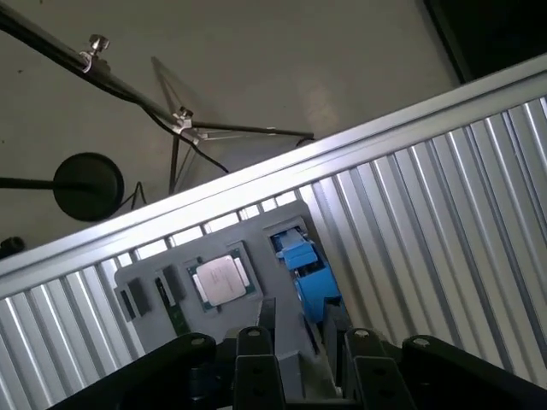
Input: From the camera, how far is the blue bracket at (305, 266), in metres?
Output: 0.195 m.
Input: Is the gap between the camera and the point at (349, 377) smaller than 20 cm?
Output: Yes.
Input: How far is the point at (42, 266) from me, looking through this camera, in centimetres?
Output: 35.6 cm.
